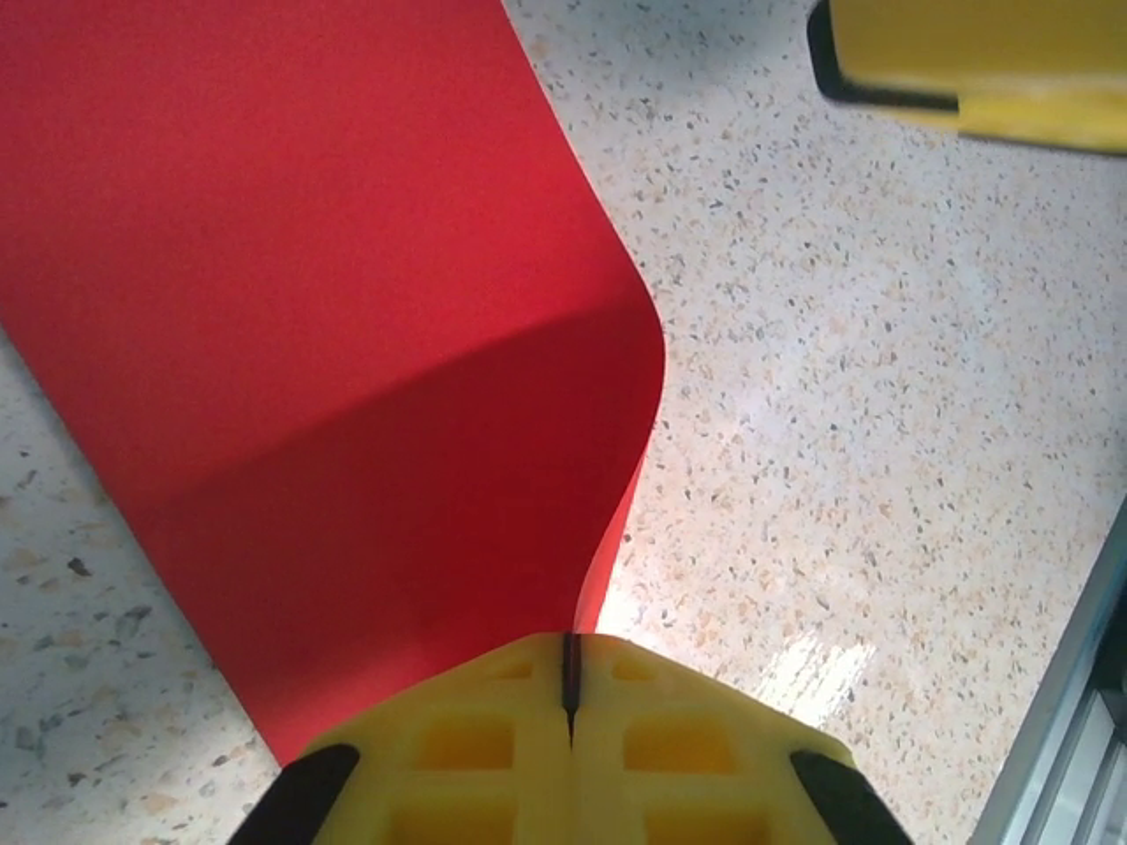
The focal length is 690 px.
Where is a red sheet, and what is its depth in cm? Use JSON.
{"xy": [326, 307], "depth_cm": 12.2}
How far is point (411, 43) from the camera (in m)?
0.14
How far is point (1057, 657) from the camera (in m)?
0.27
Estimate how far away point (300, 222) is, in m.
0.12
